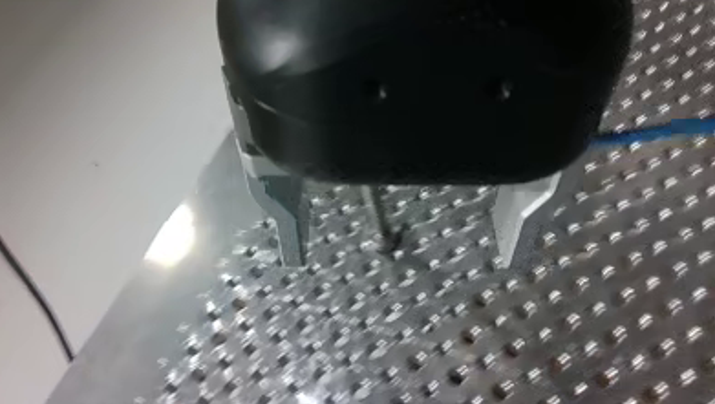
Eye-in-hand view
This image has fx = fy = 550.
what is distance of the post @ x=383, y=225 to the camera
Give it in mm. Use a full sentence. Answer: The post @ x=383, y=225 appears at a camera distance of 289 millimetres.
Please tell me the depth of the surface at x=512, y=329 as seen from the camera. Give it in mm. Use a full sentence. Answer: Measured from the camera, the surface at x=512, y=329 is 259 millimetres away.
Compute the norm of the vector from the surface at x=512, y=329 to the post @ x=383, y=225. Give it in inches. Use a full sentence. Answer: The segment joining the surface at x=512, y=329 and the post @ x=383, y=225 has a length of 3.2 inches.
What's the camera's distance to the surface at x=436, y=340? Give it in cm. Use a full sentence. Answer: Measured from the camera, the surface at x=436, y=340 is 26.3 centimetres away.
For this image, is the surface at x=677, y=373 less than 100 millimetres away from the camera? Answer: Nope
